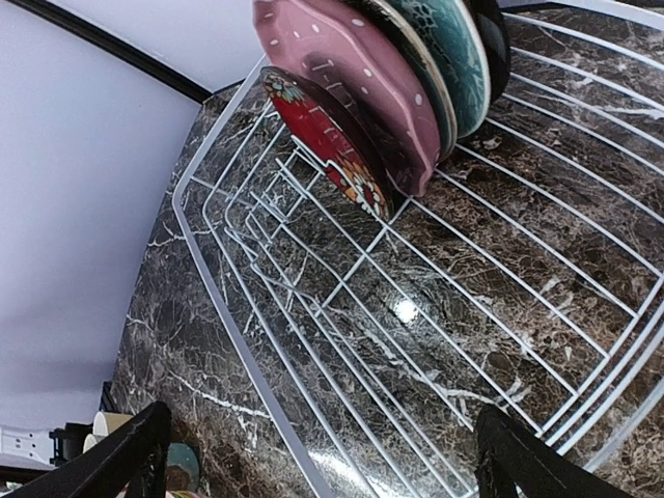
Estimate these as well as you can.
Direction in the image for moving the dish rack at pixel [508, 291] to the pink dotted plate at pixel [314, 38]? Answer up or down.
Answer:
up
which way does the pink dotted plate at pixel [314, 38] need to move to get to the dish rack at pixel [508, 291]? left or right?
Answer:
right
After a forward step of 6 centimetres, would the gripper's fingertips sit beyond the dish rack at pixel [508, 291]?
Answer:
no
